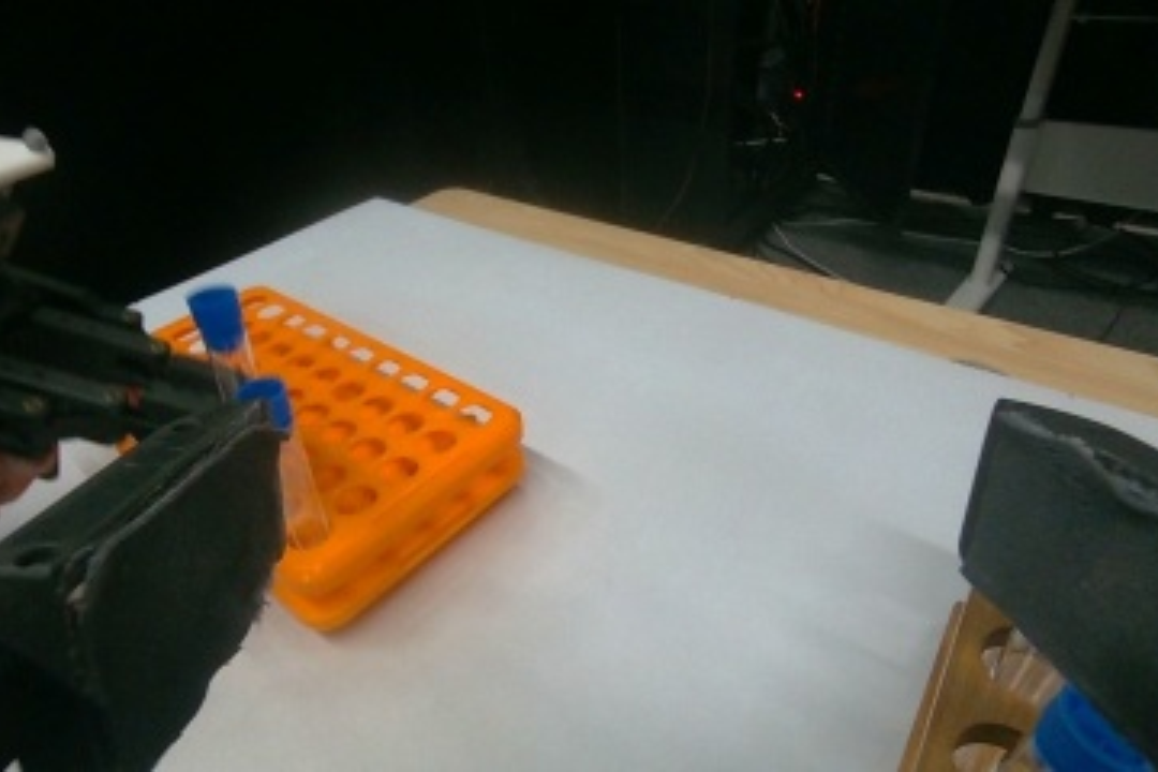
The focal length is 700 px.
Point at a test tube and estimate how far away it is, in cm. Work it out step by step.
Position in the image: (217, 307)
Opposite edges: (208, 286), (241, 384)
Size in pixels = sqrt((241 - 208)^2 + (384 - 286)^2) = 103 px
Actual size ≈ 3.3 cm
Distance from the camera = focal length * actual size / size in pixels = 700 * 3.3 / 103 = 22.4 cm
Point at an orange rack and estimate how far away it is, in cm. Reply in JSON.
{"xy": [410, 439], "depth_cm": 31.4}
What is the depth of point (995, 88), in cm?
174.4
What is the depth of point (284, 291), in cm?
55.9
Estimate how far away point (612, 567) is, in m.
0.307
